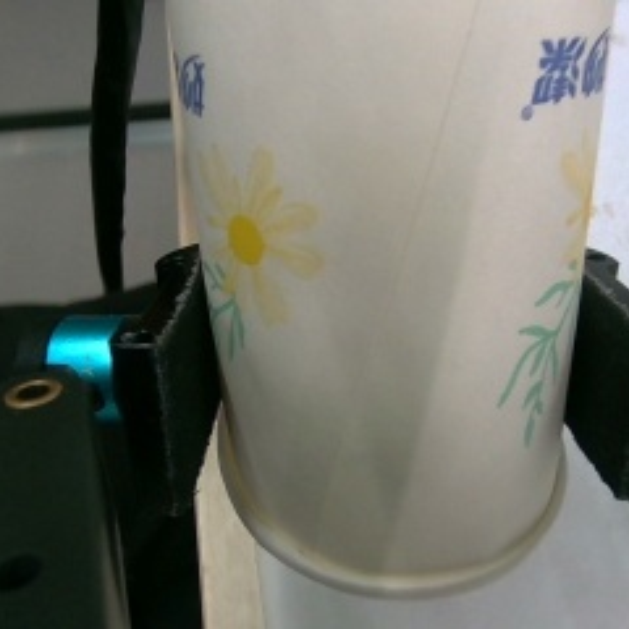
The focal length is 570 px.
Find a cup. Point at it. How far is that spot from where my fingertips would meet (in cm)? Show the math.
Where the fingertips would meet: at (380, 347), depth ≈ 11.2 cm
Cup: at (383, 263), depth ≈ 7.2 cm
Ahead = object depth − fingertip depth = 7.2 − 11.2 = -4.0 cm
Right of the fingertips ≈ -0.3 cm
Down from the fingertips ≈ -1.3 cm
Distance = √(ahead² + right² + down²) = √((-4.0)² + (-0.3)² + (-1.3)²) = 4.2 cm
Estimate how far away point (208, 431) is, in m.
0.096
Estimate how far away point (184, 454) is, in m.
0.086
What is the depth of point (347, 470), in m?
0.083
